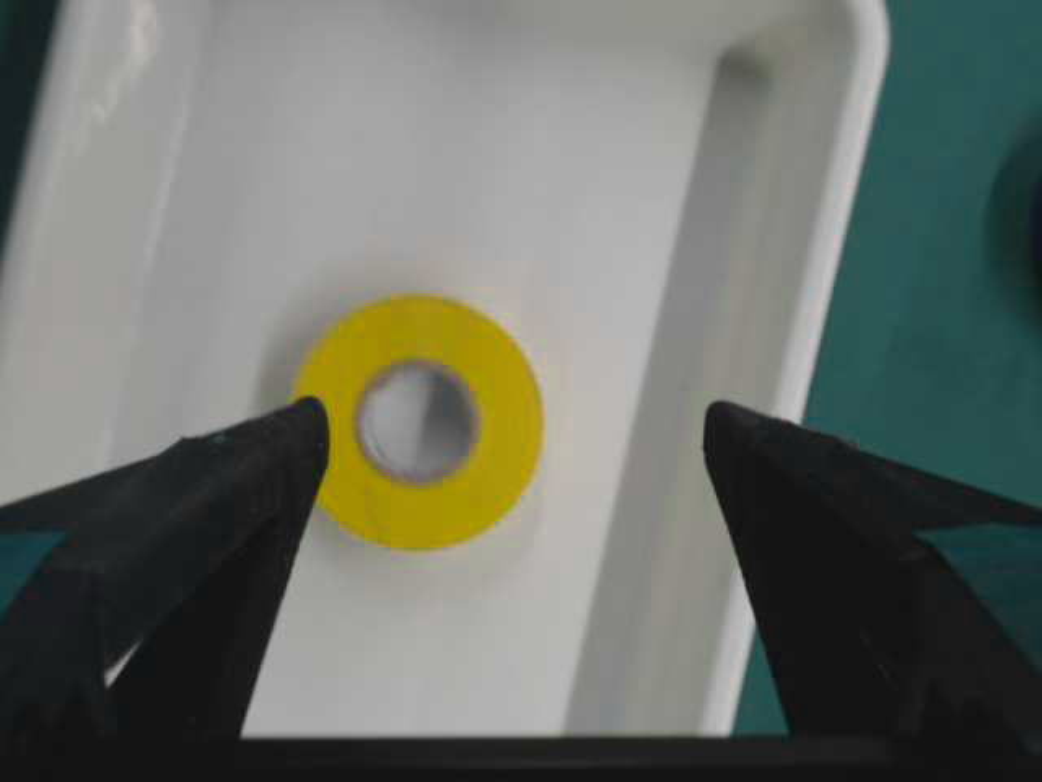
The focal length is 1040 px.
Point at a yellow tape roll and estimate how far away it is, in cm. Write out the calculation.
Pixel: (396, 512)
Edges: (396, 299), (451, 545)
Apparent span = sqrt((451 - 396)**2 + (545 - 299)**2) = 252 px
Physical span ~ 7.4 cm
Depth = focal length * physical span / apparent span = 1040 * 7.4 / 252 = 30.5 cm
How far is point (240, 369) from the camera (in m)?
0.325
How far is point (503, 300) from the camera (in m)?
0.326
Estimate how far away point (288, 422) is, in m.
0.147
